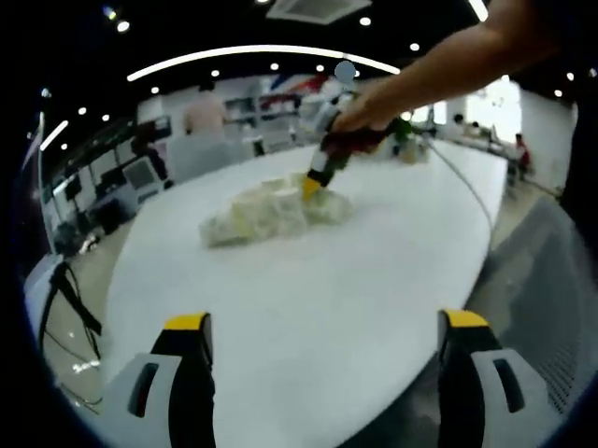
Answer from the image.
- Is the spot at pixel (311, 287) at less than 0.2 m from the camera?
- No.
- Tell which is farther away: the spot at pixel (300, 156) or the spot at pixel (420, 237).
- The spot at pixel (300, 156).
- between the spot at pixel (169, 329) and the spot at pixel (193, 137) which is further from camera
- The spot at pixel (193, 137).
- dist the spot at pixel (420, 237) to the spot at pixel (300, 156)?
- 0.847 m.
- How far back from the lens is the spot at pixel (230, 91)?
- 3.754 m.
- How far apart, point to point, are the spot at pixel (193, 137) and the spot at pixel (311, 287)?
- 1.153 m.
